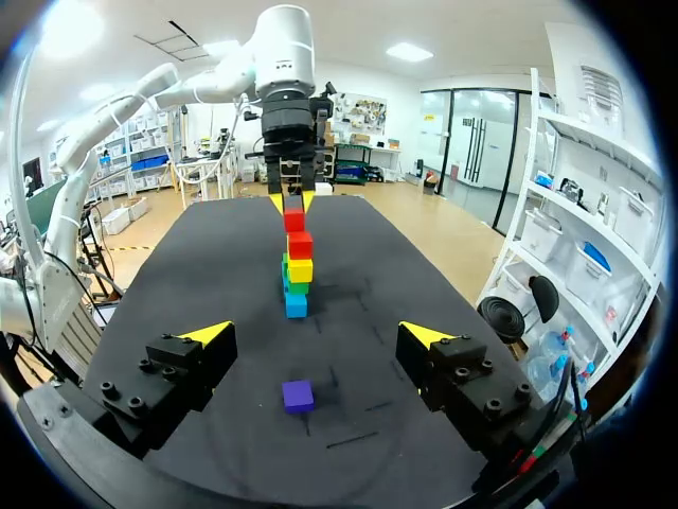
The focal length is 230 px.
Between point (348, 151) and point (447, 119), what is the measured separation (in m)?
2.199

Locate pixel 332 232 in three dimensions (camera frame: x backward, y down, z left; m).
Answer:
(-0.592, -0.040, -0.017)

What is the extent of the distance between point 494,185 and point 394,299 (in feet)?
12.226

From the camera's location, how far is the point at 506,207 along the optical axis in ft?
8.501

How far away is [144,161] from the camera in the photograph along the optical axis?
3.061 meters

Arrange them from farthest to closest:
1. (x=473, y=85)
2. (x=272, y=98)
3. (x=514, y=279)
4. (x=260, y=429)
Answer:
(x=473, y=85)
(x=514, y=279)
(x=272, y=98)
(x=260, y=429)

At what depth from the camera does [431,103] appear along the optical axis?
12.101 feet

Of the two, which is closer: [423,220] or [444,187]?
[423,220]

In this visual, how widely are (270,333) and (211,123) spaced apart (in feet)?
14.587

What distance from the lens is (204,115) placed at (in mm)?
3299

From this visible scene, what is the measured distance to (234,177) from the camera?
356.3cm

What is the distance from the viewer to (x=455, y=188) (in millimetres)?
3677

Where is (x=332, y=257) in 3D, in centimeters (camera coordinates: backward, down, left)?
(-49.2, 2.1, -1.4)

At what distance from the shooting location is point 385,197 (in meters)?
3.438

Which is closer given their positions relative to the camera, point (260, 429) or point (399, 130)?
point (260, 429)

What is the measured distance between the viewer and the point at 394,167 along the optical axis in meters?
4.545

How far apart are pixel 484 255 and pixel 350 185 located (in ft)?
8.560

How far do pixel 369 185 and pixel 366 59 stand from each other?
2596 mm

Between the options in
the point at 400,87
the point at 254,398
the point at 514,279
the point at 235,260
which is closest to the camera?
the point at 254,398

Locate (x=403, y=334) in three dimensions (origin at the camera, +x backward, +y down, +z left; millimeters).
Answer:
(-101, 43, -39)

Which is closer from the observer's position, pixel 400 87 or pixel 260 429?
pixel 260 429

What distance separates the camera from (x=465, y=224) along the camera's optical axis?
2.797 meters

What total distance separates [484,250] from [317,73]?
4.093 m
